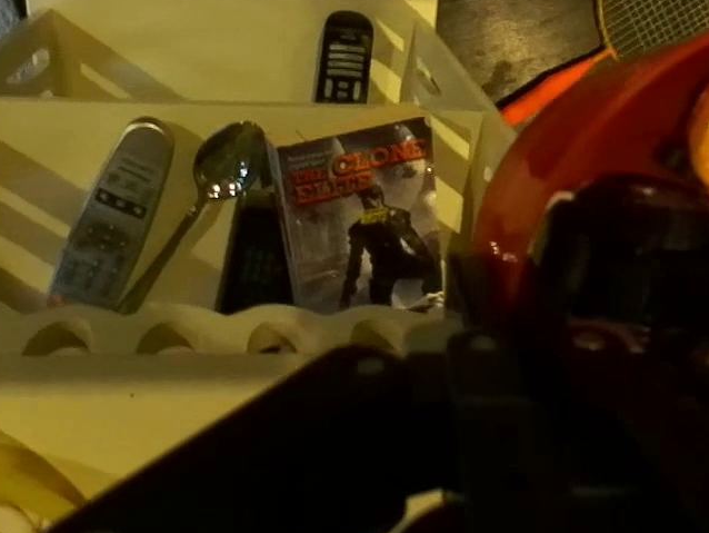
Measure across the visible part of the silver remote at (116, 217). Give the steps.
True span ≈ 4.6 cm
Edge pixels: (84, 204), (148, 230)
Span in pixels = √((148 − 84)² + (230 − 204)²) = 69 px
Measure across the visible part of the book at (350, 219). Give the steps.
True span ≈ 11.1 cm
Edge pixels: (282, 225), (436, 212)
Span in pixels = √((436 − 282)² + (225 − 212)²) = 155 px
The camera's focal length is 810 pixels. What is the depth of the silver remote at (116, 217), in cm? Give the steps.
Depth = focal length × true span ÷ span in pixels = 810 × 4.6 ÷ 69 = 54.0 cm
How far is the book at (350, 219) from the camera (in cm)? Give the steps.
Depth = focal length × true span ÷ span in pixels = 810 × 11.1 ÷ 155 = 58.0 cm
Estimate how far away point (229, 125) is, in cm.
54.8
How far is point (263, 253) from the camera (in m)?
0.583
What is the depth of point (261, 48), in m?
0.886
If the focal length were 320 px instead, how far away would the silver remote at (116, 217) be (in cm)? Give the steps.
Depth = focal length × true span ÷ span in pixels = 320 × 4.6 ÷ 69 = 21.3 cm
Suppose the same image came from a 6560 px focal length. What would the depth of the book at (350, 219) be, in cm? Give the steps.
Depth = focal length × true span ÷ span in pixels = 6560 × 11.1 ÷ 155 = 469.8 cm
